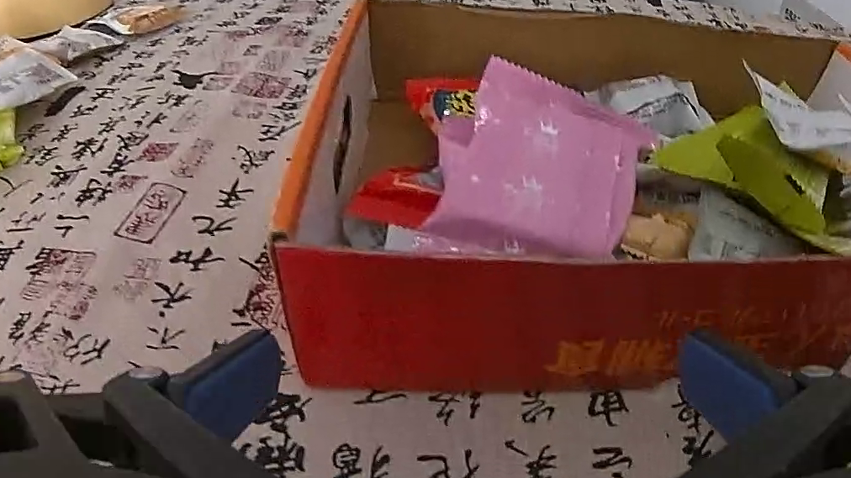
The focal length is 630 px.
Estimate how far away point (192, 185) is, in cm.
31.0
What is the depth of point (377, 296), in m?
0.184
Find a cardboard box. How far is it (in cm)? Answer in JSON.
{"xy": [369, 317], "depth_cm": 19.0}
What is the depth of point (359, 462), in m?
0.191
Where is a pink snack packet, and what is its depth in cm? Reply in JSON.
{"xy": [542, 177], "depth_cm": 21.7}
